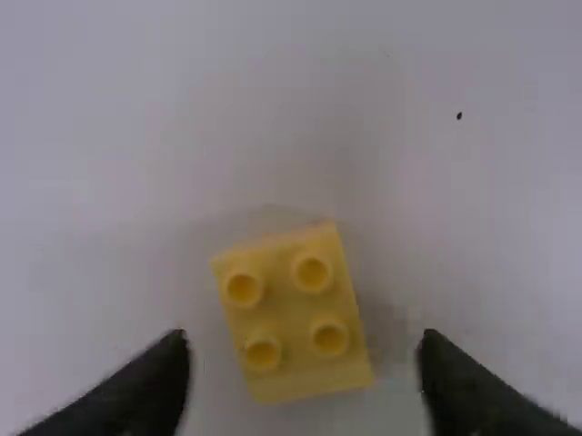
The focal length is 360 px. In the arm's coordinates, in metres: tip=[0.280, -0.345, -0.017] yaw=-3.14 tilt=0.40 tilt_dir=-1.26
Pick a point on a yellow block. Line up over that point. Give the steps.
Yellow block: at (293, 318)
Going straight down, the gripper lands at: (300, 350)
Gap right in the image ≈ -0.001 m
Gap up in the image ≈ 0.012 m
Image right, in the arm's axes = (cos(yaw), sin(yaw)) = (cos(-3.14), sin(-3.14)) = (-1.000, -0.002)
Image up, in the arm's axes = (-sin(yaw), cos(yaw)) = (0.002, -1.000)
Move = gap right · image right + gap up · image up = -0.001 · (-1.000, -0.002) + 0.012 · (0.002, -1.000) = (0.001, -0.012) m
Goal = tip + move = (0.280, -0.345) + (0.001, -0.012) = (0.281, -0.357) m
Distance to move = √(0.001² + (-0.012)²) = 0.012 m
Lined up before the move (within 0.02 m)? 0.012 < 0.02, so yes
